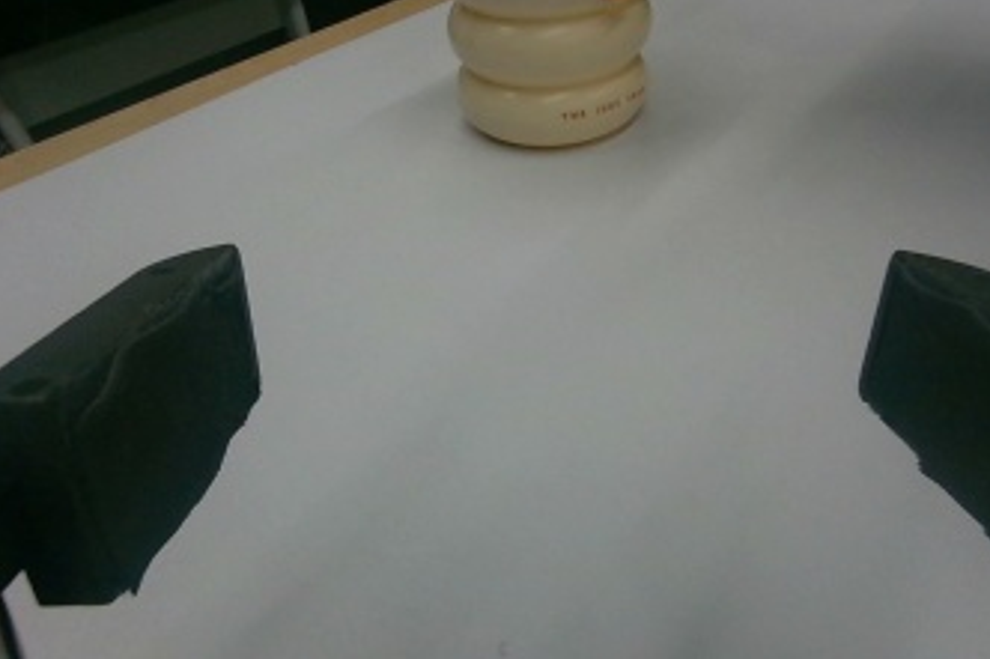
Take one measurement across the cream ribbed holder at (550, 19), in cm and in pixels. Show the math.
Actual size ≈ 9.1 cm
Edge pixels: (454, 44), (642, 44)
Size in the image = 642 − 454 = 188 px
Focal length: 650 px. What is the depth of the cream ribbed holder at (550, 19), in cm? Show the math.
Distance = focal length × actual size / size in the image = 650 × 9.1 / 188 = 31.5 cm
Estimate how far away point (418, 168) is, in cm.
33.4
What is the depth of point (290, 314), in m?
0.254
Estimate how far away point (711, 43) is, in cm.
43.2
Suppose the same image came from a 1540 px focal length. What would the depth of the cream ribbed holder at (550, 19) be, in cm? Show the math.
Distance = focal length × actual size / size in the image = 1540 × 9.1 / 188 = 74.5 cm
